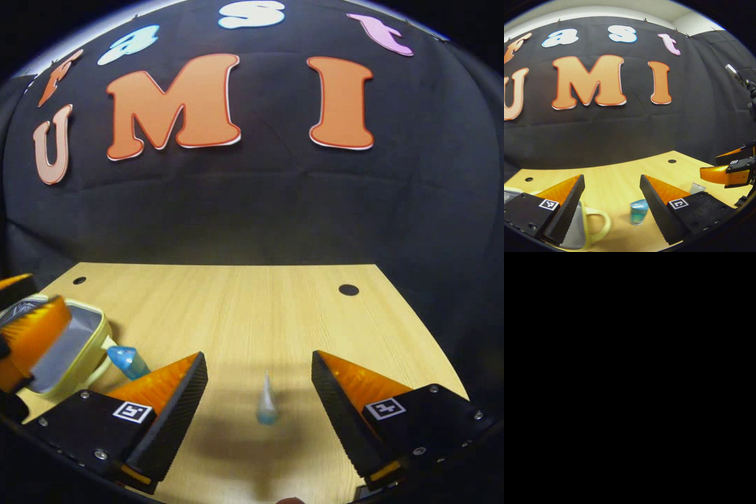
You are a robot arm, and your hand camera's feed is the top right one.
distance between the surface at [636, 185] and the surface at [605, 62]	68 cm.
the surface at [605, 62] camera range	48 cm.
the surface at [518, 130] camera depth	38 cm.
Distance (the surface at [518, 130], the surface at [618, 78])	64 cm.
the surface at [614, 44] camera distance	48 cm.
